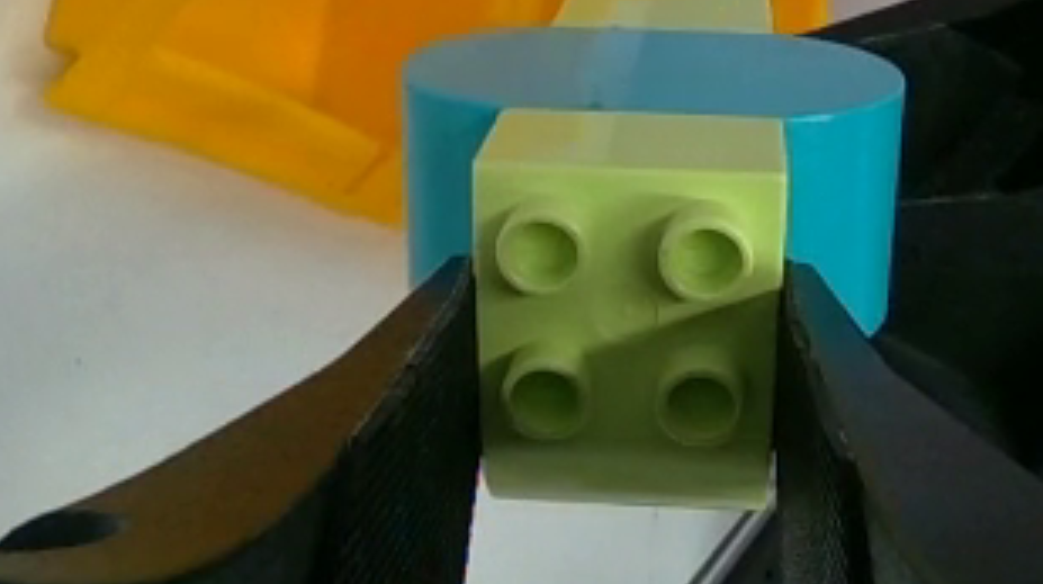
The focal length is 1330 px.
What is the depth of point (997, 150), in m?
0.246
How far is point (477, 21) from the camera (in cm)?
42.6
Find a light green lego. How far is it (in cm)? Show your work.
Pixel: (629, 231)
Edges: (618, 500), (632, 115)
Size in pixels = √((632 − 618)² + (500 − 115)²) = 385 px
True size ≈ 4.1 cm
Distance from the camera = focal length × true size / size in pixels = 1330 × 4.1 / 385 = 14.2 cm
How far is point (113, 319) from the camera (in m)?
0.381
